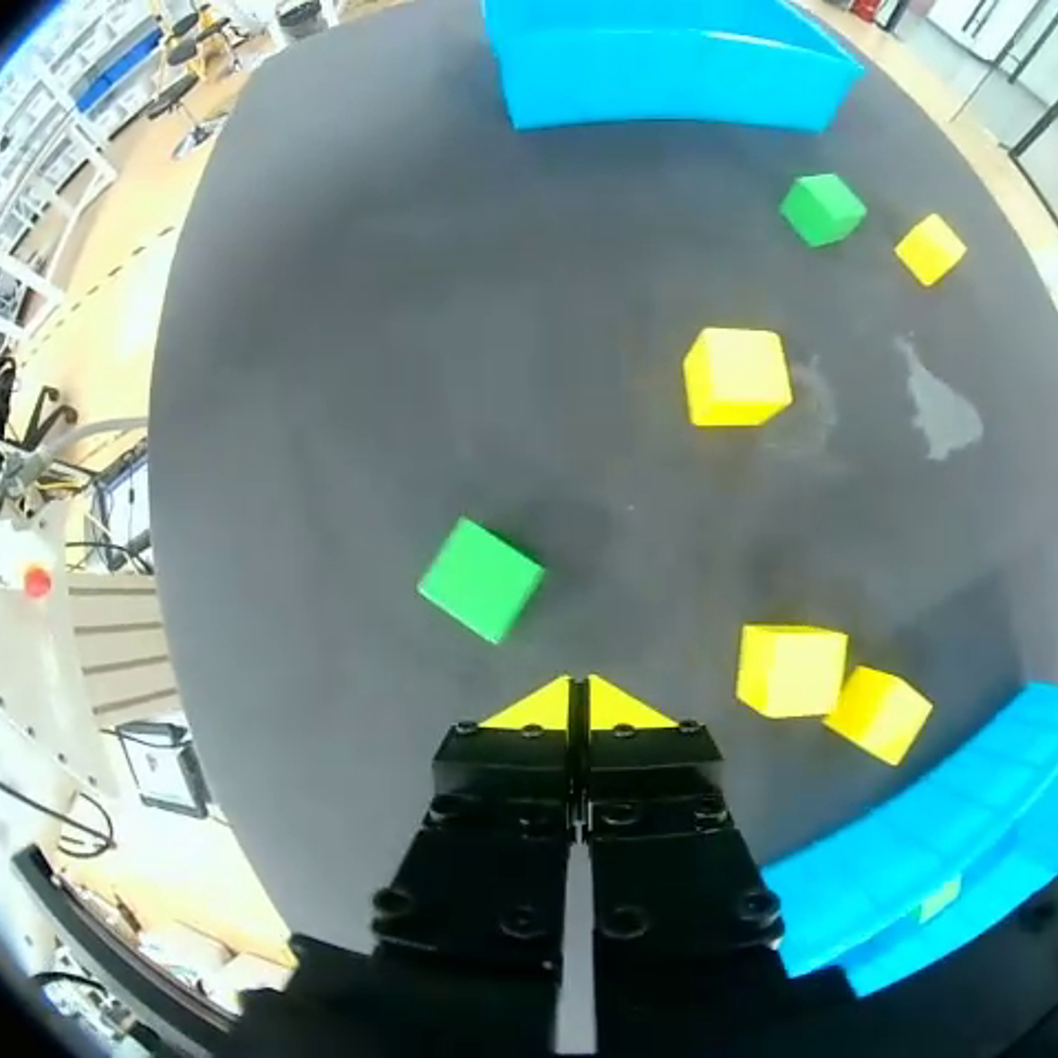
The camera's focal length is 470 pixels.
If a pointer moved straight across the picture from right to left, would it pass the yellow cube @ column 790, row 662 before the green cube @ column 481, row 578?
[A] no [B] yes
B
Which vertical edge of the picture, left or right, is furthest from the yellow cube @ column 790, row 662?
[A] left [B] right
A
